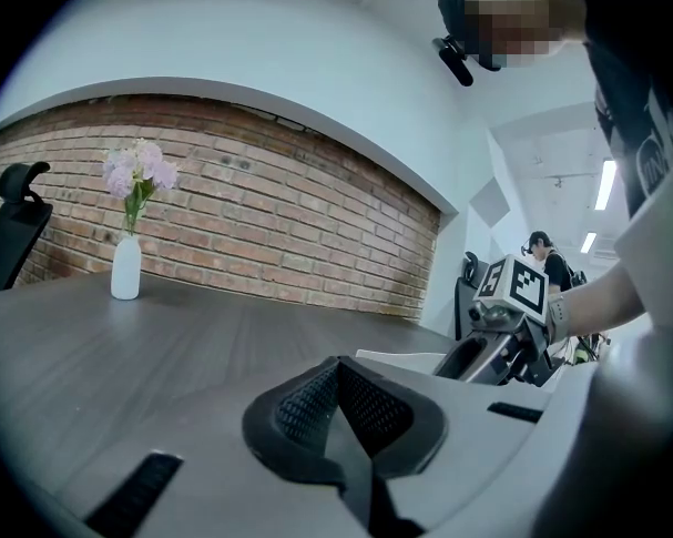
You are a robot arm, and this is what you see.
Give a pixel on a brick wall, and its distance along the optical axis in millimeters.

column 258, row 222, 540 mm

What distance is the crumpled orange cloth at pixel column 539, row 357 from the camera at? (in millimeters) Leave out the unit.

Not in view

